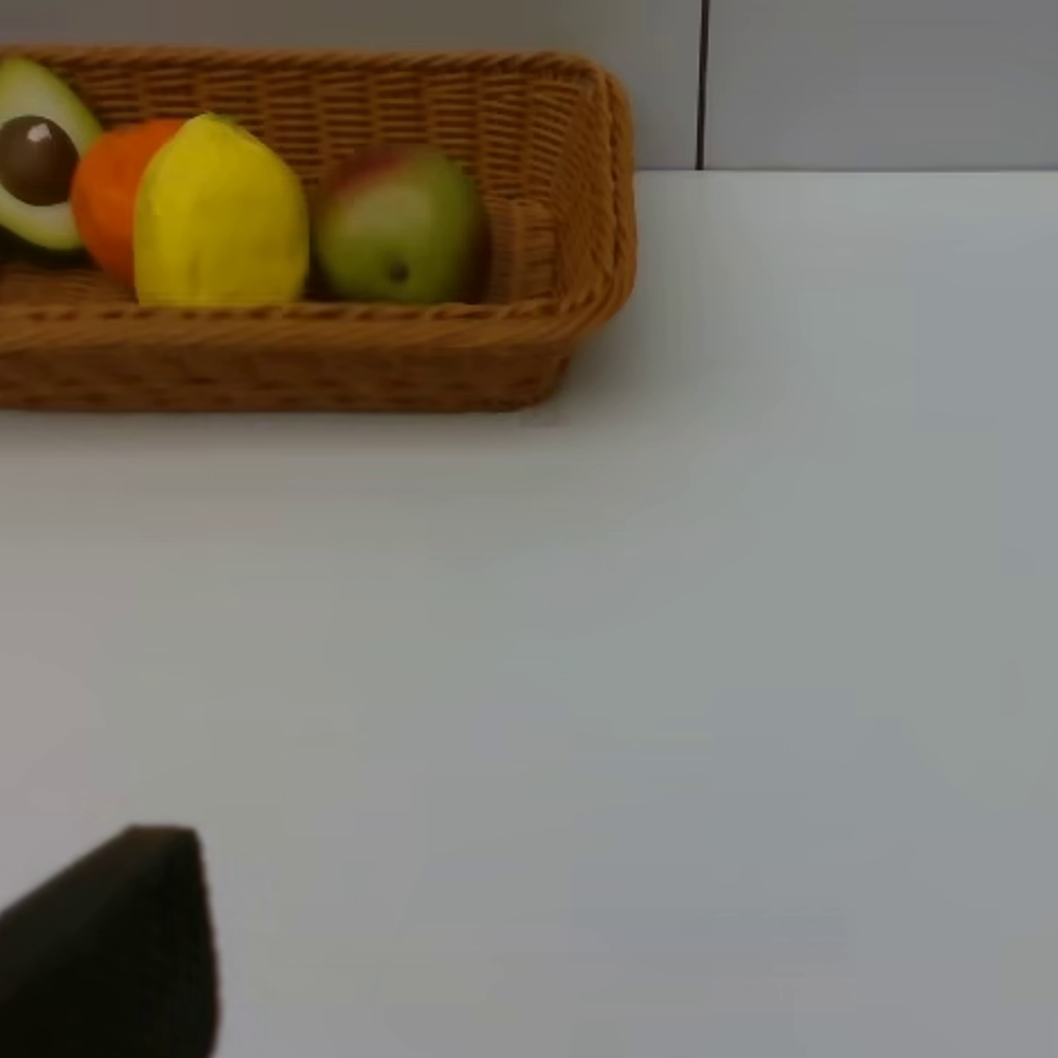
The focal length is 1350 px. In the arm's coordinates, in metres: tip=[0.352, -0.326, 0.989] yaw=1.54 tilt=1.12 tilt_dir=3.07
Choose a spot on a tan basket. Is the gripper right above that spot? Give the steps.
Tan basket: pixel (330, 362)
Spot straight below the gripper: below the image
Gap right in the image ≈ -0.132 m
Gap up in the image ≈ 0.343 m
Image right, in the arm's axes = (cos(yaw), sin(yaw)) = (cos(1.54), sin(1.54)) = (0.031, 1.000)
Image up, in the arm's axes = (-sin(yaw), cos(yaw)) = (-1.000, 0.031)
Move = gap right × image right + gap up × image up = -0.132 × (0.031, 1.000) + 0.343 × (-1.000, 0.031) = (-0.347, -0.121) m
New position = tip + move = (0.352, -0.326) + (-0.347, -0.121) = (0.005, -0.447) m
Length of the move = √((-0.347)² + (-0.121)²) = 0.367 m
Lined up (within 0.02 m)? 0.367 ≥ 0.02, so no
